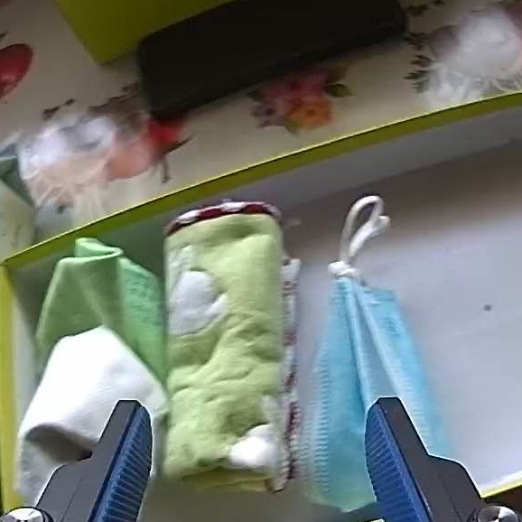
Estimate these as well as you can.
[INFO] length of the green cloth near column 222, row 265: 10.6 cm
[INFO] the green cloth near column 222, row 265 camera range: 21.6 cm
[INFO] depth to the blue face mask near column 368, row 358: 19.5 cm
